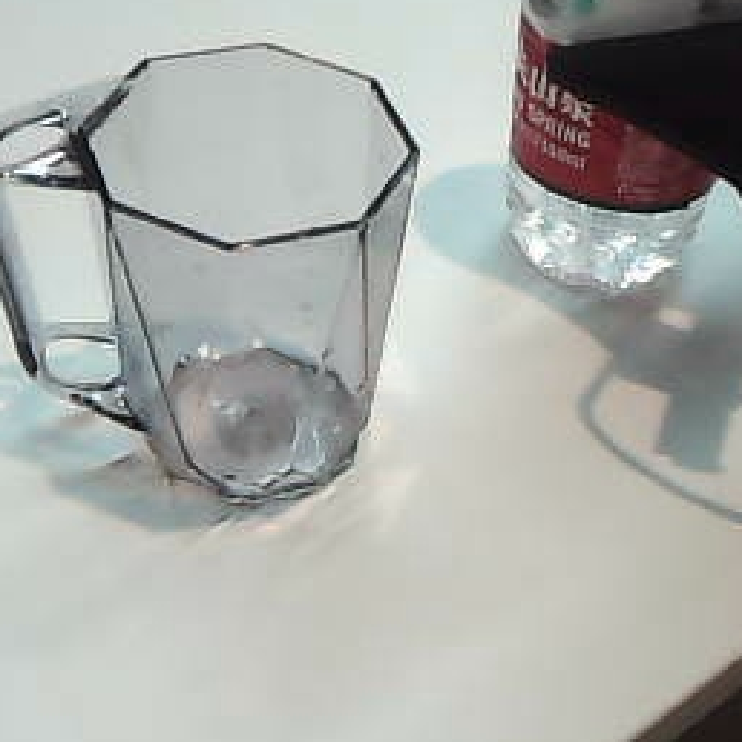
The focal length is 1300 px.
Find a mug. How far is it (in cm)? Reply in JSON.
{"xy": [237, 179], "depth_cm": 35.4}
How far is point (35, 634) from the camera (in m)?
0.333
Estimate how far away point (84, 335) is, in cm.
37.8
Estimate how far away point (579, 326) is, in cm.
42.8
